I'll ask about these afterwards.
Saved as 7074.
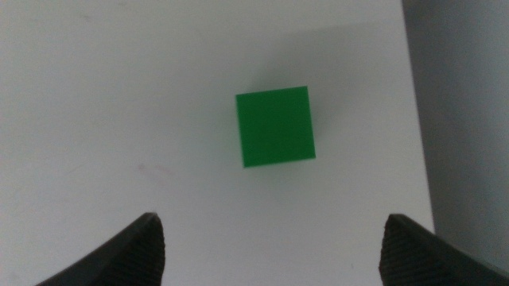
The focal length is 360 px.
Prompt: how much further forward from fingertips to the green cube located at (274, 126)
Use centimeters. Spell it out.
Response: Thirteen centimetres.

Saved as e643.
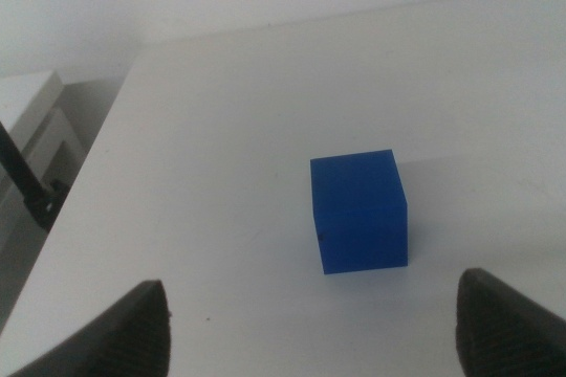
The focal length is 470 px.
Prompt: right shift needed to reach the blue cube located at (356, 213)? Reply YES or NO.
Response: YES.

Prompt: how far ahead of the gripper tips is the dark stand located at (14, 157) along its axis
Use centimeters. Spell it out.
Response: Thirty-one centimetres.

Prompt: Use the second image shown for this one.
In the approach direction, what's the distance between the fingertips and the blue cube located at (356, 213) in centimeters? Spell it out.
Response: Eleven centimetres.

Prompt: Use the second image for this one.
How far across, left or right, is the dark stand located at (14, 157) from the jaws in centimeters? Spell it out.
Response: Twenty-six centimetres to the left.

